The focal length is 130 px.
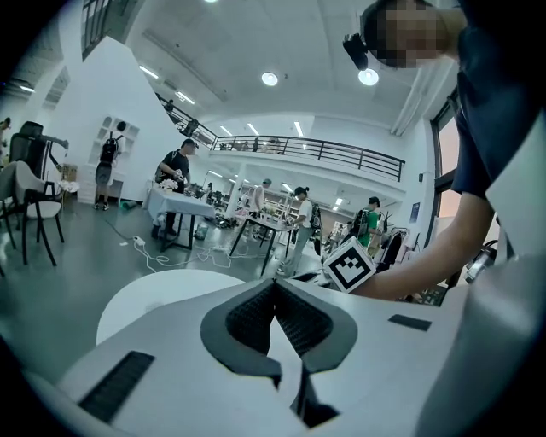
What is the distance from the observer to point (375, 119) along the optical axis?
334.3cm

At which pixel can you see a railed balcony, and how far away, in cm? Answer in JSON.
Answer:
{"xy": [342, 157], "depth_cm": 393.7}

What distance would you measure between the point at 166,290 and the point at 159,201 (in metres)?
1.427

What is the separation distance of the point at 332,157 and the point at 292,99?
126.13 inches

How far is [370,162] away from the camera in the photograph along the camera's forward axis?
3524mm

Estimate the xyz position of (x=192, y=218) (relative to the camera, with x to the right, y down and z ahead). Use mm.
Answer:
(-1191, 70, 1729)

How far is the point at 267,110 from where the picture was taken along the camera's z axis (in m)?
5.142

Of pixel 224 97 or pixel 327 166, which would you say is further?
pixel 224 97

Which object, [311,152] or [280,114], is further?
[280,114]

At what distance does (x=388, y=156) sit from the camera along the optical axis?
3.235m

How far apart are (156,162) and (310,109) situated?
230.38 inches

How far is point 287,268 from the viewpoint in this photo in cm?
244.9

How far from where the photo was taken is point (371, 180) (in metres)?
3.321

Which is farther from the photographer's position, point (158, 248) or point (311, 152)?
point (311, 152)

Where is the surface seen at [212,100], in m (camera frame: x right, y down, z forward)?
(-3.445, -6.489, 5.579)

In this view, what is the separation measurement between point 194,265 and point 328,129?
5.714 meters

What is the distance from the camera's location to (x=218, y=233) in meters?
3.197

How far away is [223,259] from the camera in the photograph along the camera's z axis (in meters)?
1.983
